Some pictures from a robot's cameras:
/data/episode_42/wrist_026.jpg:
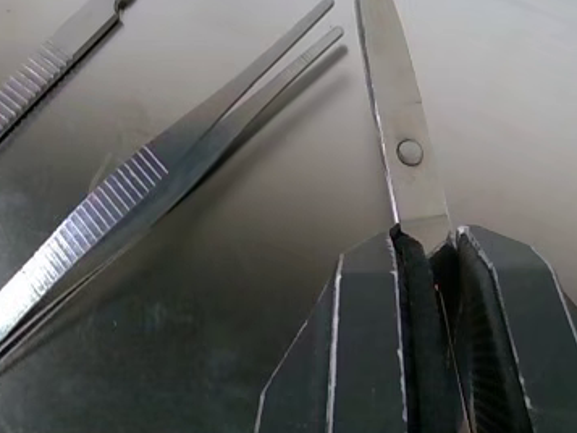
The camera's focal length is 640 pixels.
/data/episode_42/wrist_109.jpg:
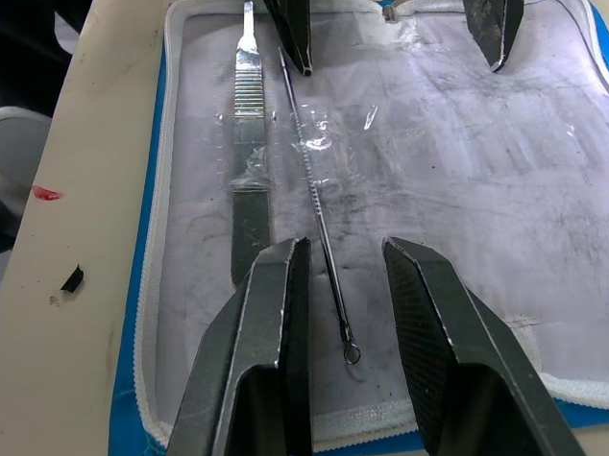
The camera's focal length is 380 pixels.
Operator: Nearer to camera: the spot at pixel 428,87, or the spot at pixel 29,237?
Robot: The spot at pixel 29,237, it seems.
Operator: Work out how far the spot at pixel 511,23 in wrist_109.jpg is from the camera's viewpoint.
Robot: Roughly 5.6 inches.
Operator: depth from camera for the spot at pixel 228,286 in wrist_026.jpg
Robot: 5.0 inches from the camera.
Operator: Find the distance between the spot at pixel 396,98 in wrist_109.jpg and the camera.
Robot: Somewhere near 5.4 inches.
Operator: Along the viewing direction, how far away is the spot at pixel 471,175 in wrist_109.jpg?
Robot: It's 4.8 inches away.
